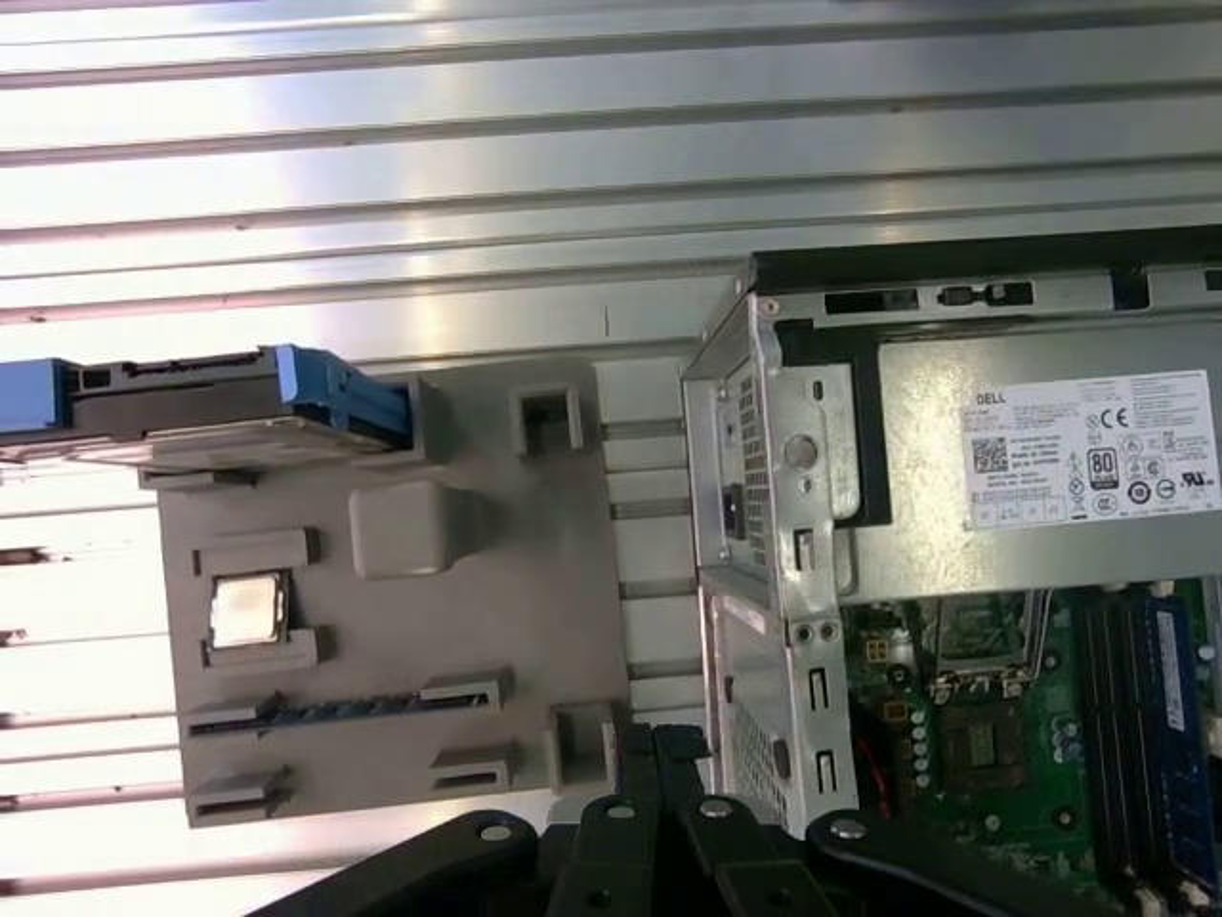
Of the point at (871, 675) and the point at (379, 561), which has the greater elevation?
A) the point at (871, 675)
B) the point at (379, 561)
B
